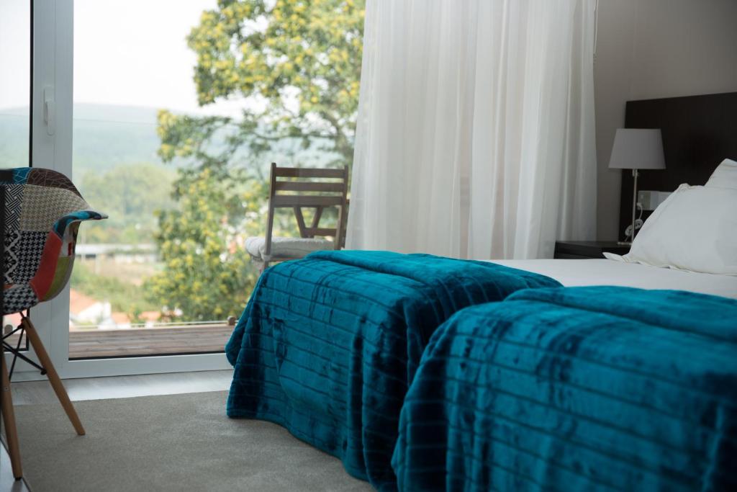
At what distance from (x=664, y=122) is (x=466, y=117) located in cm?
116

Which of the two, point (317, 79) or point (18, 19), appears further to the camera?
point (317, 79)

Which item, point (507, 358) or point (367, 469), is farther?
point (367, 469)

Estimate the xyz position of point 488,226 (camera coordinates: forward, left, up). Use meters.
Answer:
(4.37, -0.64, 0.10)

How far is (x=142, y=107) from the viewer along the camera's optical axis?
376cm

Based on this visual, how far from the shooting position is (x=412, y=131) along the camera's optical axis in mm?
4188

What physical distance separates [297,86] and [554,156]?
147cm

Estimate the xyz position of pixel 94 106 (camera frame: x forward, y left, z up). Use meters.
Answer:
(3.64, 1.22, 0.62)

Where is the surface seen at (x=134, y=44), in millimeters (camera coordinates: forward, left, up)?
(3711, 1062, 917)

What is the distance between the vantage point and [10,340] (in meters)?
3.69

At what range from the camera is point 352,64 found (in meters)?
4.16

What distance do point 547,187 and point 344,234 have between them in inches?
46.4

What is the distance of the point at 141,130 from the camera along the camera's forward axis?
3754 millimetres

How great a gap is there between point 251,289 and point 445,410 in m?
2.32

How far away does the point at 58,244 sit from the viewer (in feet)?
8.12

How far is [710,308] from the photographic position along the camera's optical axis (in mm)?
1772

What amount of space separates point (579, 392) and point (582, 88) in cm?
331

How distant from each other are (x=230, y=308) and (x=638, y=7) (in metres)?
2.92

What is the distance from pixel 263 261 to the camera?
4.04 meters

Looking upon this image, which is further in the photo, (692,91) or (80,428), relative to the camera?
(692,91)

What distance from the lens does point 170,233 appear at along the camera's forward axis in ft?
12.6

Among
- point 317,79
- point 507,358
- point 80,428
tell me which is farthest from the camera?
point 317,79

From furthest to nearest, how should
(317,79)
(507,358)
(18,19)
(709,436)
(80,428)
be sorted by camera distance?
(317,79), (18,19), (80,428), (507,358), (709,436)
